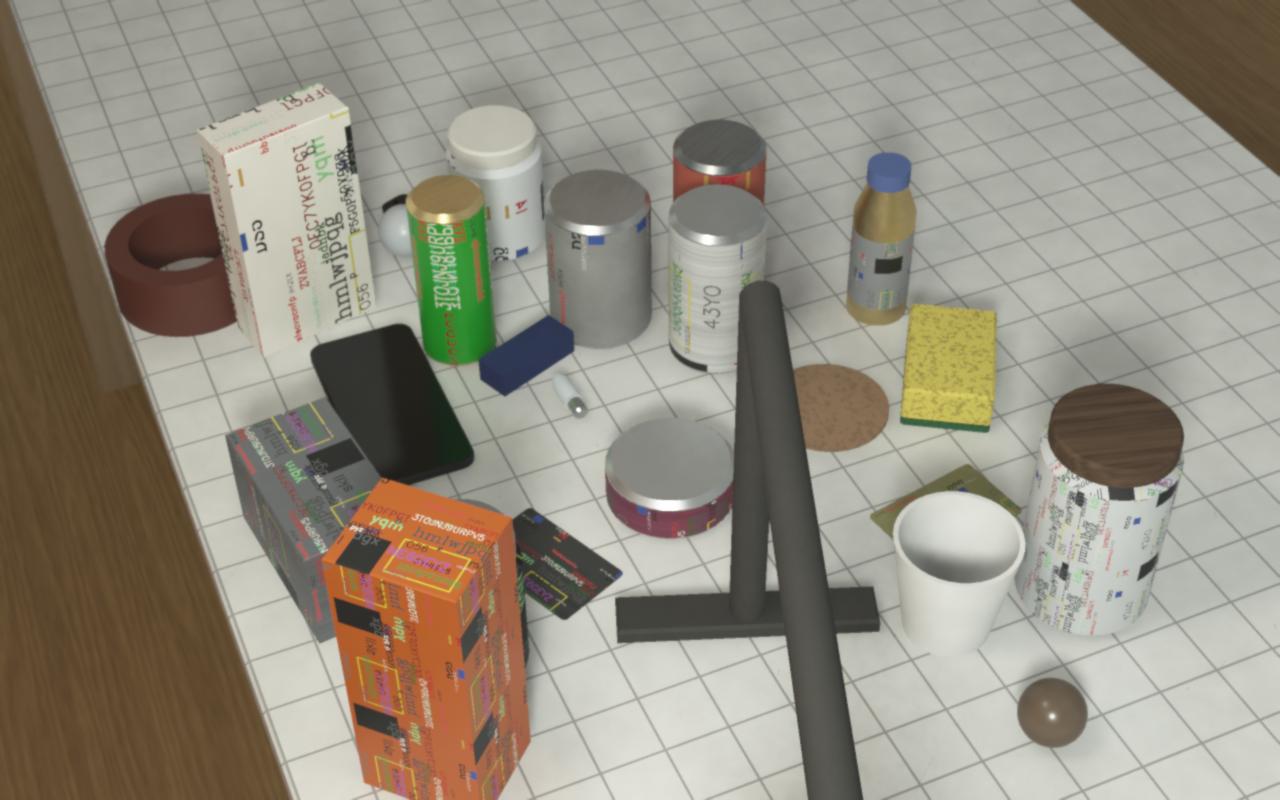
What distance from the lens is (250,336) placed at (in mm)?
1319

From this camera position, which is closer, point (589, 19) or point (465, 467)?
point (465, 467)

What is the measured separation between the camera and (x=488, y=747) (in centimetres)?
99.5

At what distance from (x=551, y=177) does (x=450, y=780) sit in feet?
1.998

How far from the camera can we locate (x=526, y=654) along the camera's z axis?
109.3 centimetres

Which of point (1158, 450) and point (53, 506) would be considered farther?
point (53, 506)

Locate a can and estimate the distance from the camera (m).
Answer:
[712,272], 1.230 m

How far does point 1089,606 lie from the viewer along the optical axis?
3.584 ft

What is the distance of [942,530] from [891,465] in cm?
11.9

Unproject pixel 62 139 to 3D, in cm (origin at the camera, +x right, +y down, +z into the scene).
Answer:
(-47.8, -21.6, 152.0)

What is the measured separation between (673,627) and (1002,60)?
0.711m

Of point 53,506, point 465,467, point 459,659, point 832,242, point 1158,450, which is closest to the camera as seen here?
point 459,659

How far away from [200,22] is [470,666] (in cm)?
91.5

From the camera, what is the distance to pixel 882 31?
64.14 inches

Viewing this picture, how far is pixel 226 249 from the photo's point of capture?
127.8 centimetres

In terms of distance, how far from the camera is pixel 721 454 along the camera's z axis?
1.187m

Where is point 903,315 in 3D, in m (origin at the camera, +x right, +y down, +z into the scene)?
(0.192, -0.062, 1.341)

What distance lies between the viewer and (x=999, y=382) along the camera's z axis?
1287 millimetres

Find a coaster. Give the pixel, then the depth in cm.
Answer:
(839,407), 126.4 cm
